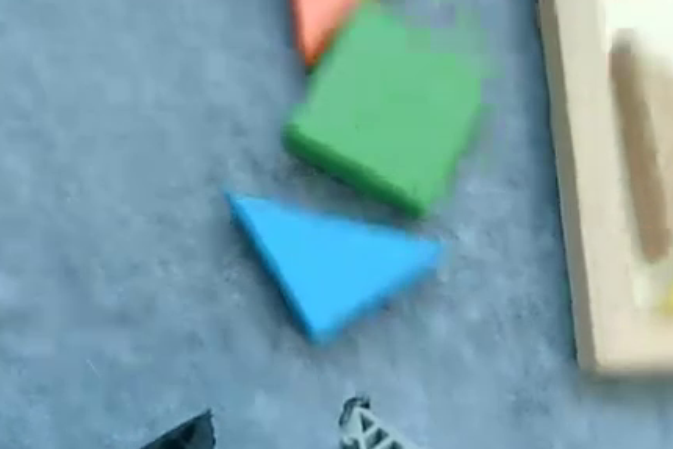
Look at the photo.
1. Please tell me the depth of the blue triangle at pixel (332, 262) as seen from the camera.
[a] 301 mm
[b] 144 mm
[b] 144 mm
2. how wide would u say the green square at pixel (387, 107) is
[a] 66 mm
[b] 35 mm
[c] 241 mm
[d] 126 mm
[b] 35 mm
